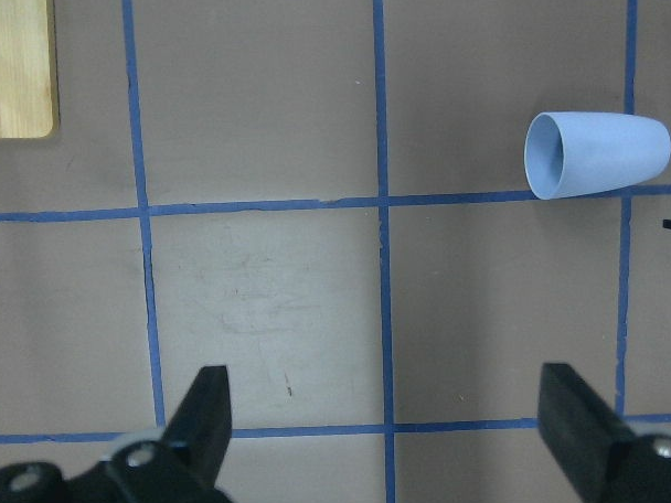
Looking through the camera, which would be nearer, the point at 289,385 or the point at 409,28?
the point at 409,28

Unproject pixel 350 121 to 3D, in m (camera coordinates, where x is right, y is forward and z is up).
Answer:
(0.014, 0.500, 0.126)

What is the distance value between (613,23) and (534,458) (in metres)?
0.441

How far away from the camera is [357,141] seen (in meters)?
0.502

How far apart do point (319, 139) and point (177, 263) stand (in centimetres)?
18.8

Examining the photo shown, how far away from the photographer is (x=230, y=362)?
1.750 feet

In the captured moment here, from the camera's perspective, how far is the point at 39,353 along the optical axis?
0.537 meters

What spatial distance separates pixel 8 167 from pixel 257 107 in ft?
0.834

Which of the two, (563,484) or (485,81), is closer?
(485,81)

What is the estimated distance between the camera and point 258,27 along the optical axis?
49.1 cm

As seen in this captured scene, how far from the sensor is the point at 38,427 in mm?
548

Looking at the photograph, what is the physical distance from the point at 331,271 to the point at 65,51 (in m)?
0.333

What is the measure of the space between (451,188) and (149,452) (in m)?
0.443

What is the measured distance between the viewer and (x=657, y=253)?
0.508m

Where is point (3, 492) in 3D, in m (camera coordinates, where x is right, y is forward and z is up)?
(-0.057, 0.090, -0.042)

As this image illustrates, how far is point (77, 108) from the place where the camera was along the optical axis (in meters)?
0.505

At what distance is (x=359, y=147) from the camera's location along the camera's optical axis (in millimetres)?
503

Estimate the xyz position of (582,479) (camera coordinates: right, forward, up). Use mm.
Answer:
(56, 116, -52)

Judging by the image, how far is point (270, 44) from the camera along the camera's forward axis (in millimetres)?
493

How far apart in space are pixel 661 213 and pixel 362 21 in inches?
13.70
